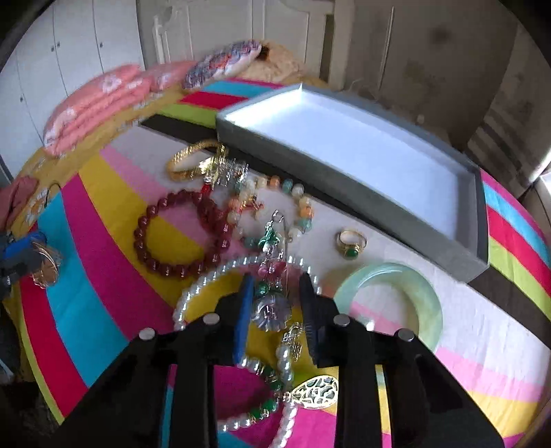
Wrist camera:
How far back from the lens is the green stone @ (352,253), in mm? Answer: 139 mm, roughly.
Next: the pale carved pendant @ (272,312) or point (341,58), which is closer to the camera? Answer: The pale carved pendant @ (272,312) is closer to the camera.
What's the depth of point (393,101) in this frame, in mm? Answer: Approximately 699 mm.
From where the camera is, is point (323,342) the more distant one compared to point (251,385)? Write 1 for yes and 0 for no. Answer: 0
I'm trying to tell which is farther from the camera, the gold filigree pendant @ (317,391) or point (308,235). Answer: Farther: point (308,235)
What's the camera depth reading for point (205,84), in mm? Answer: Estimated at 638 mm.
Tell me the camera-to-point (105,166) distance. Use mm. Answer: Its depth is about 213 mm.
